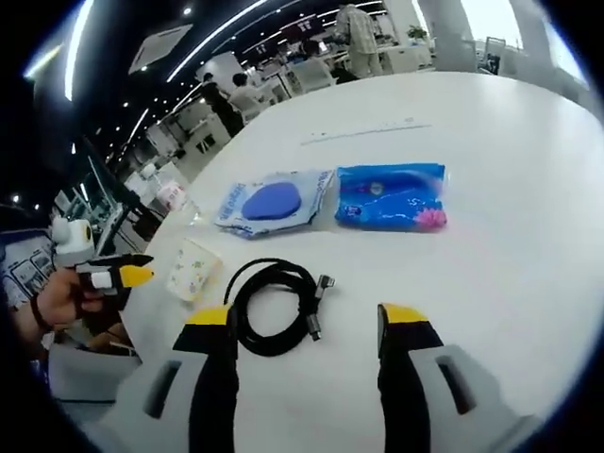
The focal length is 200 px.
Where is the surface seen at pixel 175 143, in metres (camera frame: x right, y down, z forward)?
(-3.696, -2.262, 4.438)

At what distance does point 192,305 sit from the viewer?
9.89 inches

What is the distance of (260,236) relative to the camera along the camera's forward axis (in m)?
0.286

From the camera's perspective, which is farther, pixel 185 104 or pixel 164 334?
pixel 185 104

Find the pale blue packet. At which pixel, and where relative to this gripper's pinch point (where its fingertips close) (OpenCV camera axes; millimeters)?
[273, 203], offset (-61, -87, 176)

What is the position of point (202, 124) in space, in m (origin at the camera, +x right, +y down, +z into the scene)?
(-2.607, -2.519, 4.099)

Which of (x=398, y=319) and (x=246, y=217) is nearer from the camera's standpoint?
(x=398, y=319)

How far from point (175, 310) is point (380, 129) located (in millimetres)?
505

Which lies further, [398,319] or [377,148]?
[377,148]

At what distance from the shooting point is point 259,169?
0.441 metres

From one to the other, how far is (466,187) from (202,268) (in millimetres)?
370

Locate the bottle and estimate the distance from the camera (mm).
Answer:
[173,197], 357 mm

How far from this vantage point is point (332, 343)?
0.154 metres

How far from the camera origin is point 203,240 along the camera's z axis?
0.350 meters

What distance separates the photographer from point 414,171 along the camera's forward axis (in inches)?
7.57

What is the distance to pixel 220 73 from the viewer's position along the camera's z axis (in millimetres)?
3791

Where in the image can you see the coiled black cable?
(273, 307)

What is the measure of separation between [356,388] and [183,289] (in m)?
0.243

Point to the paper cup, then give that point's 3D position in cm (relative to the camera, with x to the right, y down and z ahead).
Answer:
(193,269), at (-15.4, 6.3, 24.0)

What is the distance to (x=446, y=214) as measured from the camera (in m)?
0.183

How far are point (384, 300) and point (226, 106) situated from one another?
3798 millimetres

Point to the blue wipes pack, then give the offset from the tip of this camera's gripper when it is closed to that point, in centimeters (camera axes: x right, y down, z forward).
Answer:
[392, 196], offset (8.7, -8.6, 8.3)

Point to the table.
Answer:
[510,274]
